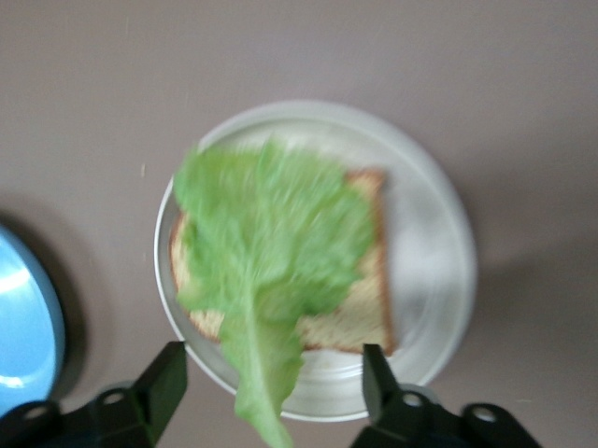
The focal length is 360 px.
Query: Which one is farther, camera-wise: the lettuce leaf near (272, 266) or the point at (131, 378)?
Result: point at (131, 378)
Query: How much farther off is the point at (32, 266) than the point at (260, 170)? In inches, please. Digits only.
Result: 4.2
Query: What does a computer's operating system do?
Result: It manages the computer's hardware and lets other programs run.
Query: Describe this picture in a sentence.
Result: A green lettuce leaf lies on a slice of bread on a pale round plate, with two black gripper fingers at the bottom and part of a blue round object at the left.
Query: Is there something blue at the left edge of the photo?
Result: Yes, part of a shiny blue round object is at the left edge.
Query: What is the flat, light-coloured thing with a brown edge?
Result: It is a slice of bread.
